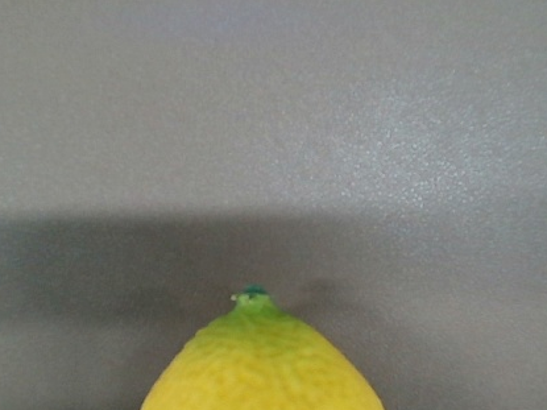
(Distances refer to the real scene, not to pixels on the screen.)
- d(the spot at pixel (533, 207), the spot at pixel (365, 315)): 2.2 inches.
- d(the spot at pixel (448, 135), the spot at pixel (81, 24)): 4.1 inches.
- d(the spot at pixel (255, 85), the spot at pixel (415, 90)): 1.7 inches.
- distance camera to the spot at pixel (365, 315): 5.6 inches.
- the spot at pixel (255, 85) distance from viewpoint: 5.6 inches.
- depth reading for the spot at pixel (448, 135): 5.5 inches.
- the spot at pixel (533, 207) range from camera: 5.5 inches.
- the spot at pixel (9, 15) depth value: 5.8 inches.
